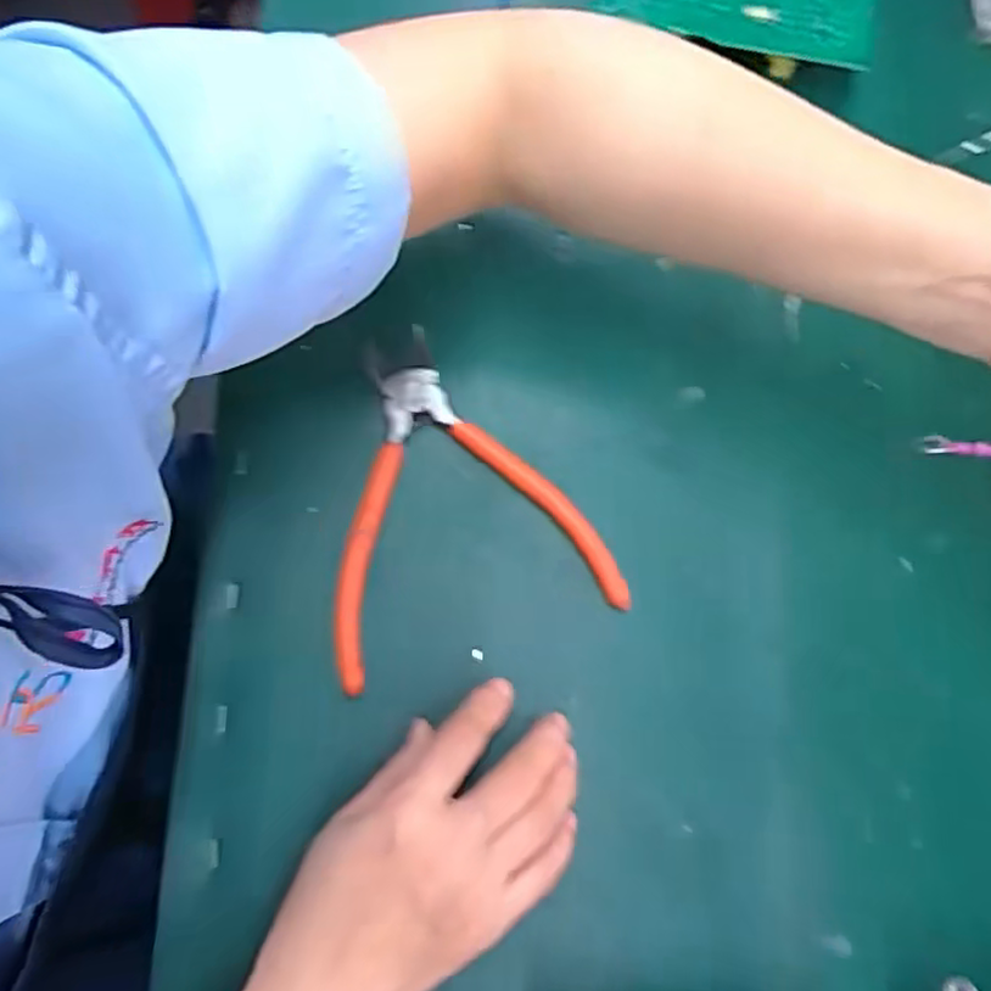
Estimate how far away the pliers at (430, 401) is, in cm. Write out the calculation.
Edge pixels: (418, 327), (349, 696)
Actual size across the view ≈ 16.0 cm
Apparent size = √((418 - 349)² + (696 - 327)²) = 375 px
Focal length ≈ 790 px
Distance from the camera = focal length · actual size / apparent size = 790 · 16.0 / 375 = 33.7 cm
